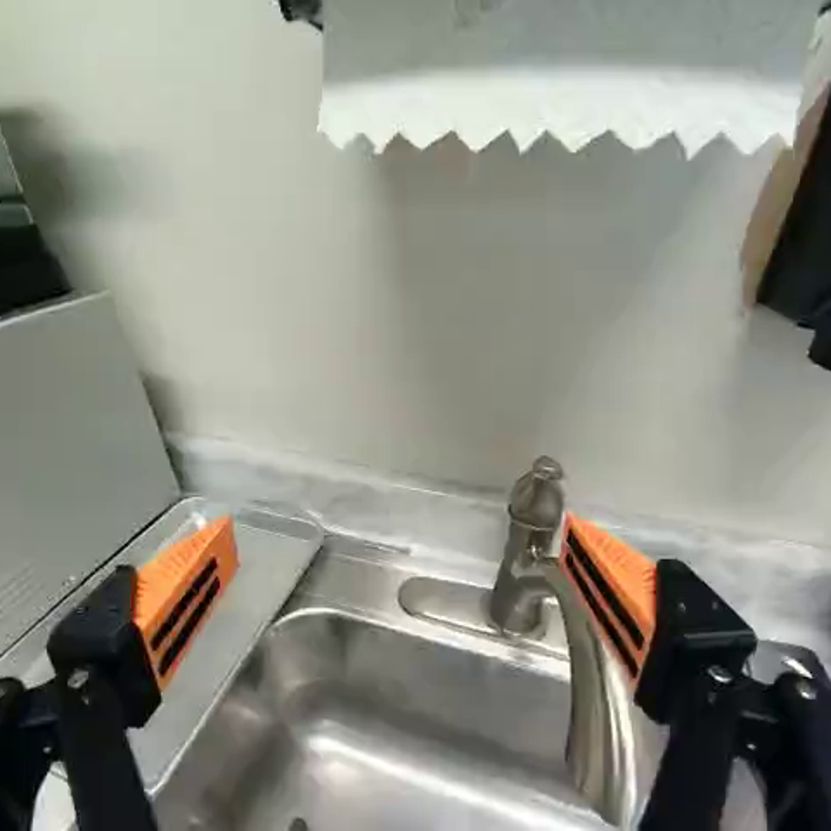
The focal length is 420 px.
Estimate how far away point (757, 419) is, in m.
0.390
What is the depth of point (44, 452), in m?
0.417
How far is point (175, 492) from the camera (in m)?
0.601
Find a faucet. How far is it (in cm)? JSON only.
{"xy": [599, 753], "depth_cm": 20.4}
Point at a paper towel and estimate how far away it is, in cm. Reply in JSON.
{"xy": [696, 70], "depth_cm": 15.5}
